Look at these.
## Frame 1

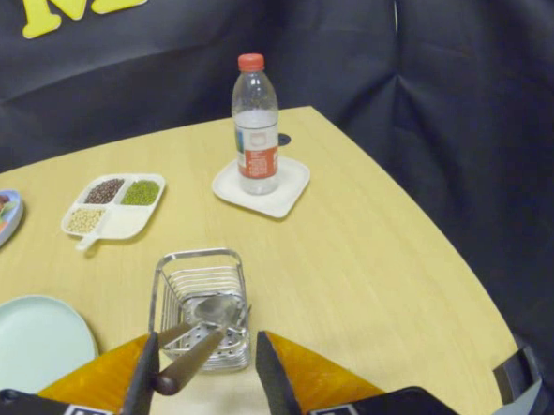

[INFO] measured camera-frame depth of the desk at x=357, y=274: 337 mm
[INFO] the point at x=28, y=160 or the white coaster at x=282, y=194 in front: the white coaster at x=282, y=194
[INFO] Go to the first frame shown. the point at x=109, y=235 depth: 378 mm
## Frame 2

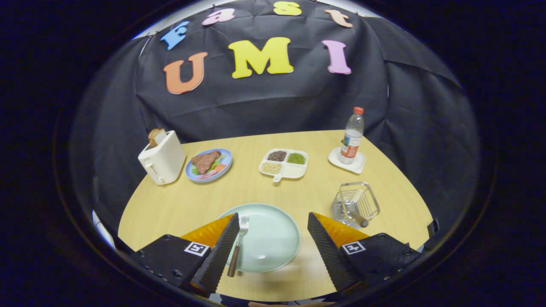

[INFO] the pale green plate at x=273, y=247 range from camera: 228 mm
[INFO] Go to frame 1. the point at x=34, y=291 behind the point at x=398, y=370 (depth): 63 mm
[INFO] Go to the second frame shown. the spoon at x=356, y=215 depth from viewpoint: 191 mm
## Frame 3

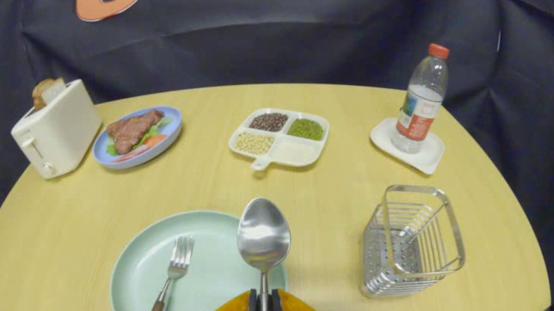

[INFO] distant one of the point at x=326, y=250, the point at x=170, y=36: the point at x=170, y=36
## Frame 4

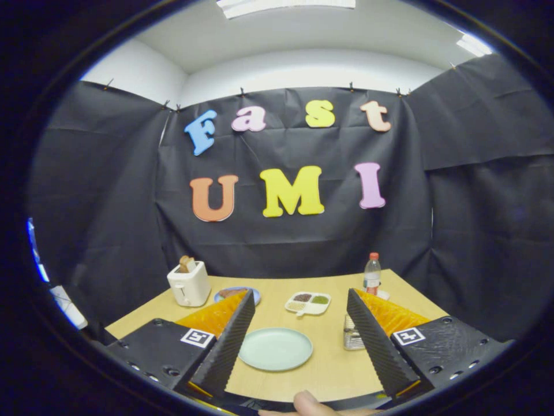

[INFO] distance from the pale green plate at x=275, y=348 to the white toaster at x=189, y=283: 388 mm
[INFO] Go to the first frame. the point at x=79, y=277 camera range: 326 mm
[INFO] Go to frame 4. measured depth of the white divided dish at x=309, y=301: 620 mm
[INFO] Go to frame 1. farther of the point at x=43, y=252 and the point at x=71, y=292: the point at x=43, y=252
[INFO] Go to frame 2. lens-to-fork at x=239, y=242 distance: 236 mm
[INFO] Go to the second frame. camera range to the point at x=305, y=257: 199 mm
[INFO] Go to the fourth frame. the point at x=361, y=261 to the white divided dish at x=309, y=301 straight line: 549 mm
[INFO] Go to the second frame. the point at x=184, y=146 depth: 694 mm
